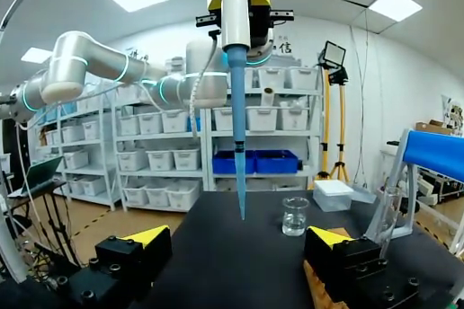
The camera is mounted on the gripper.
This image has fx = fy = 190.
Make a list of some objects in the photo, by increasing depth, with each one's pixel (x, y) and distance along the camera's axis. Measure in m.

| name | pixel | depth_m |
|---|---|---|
| glass beaker | [294, 223] | 0.419 |
| white storage bin | [300, 78] | 1.700 |
| white storage bin | [259, 119] | 1.733 |
| white storage bin | [269, 77] | 1.742 |
| white storage bin | [174, 120] | 1.810 |
| blue storage bin | [271, 162] | 1.815 |
| white storage bin | [223, 118] | 1.837 |
| blue storage bin | [223, 162] | 1.858 |
| white storage bin | [150, 123] | 1.869 |
| white storage bin | [91, 128] | 1.881 |
| white storage bin | [129, 126] | 1.939 |
| white storage bin | [182, 195] | 1.943 |
| white storage bin | [158, 160] | 1.974 |
| white storage bin | [137, 160] | 1.988 |
| white storage bin | [184, 159] | 1.989 |

